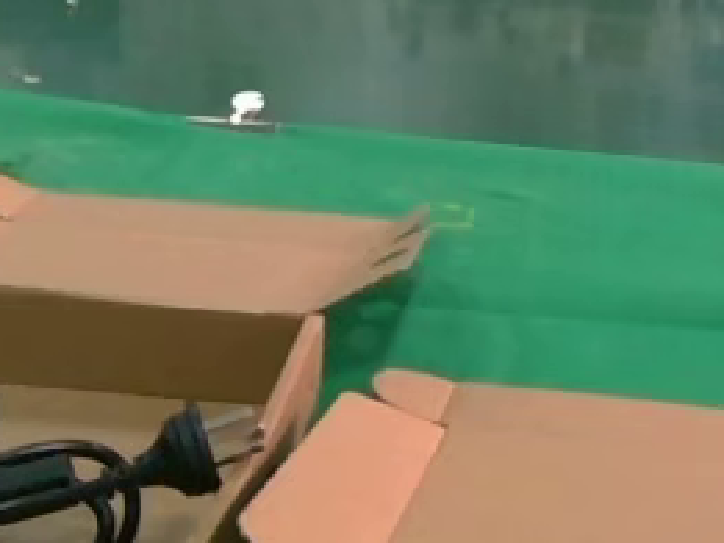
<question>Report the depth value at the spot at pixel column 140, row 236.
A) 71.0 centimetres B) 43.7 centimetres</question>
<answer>A</answer>
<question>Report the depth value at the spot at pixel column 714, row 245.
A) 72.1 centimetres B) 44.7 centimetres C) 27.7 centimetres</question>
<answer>A</answer>
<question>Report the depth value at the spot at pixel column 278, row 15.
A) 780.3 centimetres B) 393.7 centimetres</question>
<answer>B</answer>
